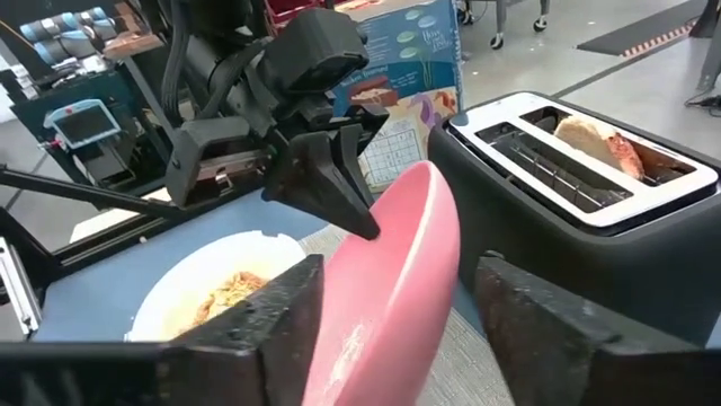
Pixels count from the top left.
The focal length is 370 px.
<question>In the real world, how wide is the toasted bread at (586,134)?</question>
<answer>2.4 centimeters</answer>
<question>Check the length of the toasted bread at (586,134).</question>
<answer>6.4 centimeters</answer>
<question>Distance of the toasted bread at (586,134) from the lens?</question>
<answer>26.7 centimeters</answer>
